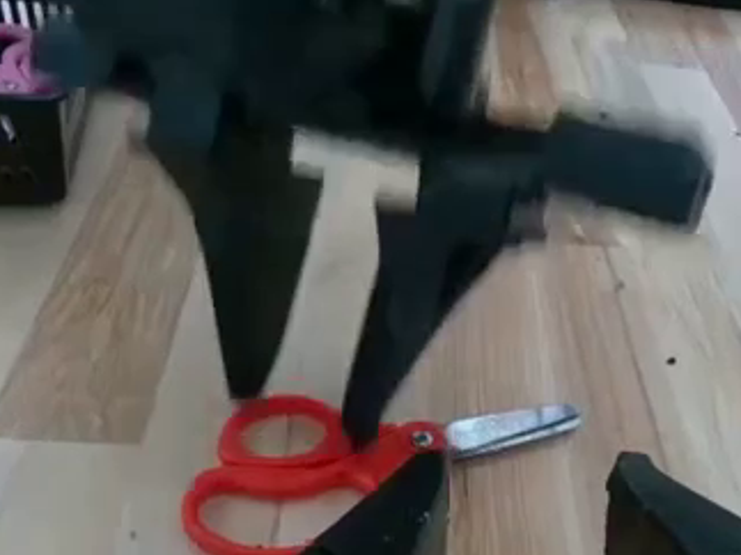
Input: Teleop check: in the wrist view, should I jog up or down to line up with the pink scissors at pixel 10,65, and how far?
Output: About 6.1 cm up.
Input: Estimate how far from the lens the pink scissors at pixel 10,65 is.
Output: Close to 32.5 cm.
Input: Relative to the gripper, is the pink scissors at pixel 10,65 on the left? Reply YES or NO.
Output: YES.
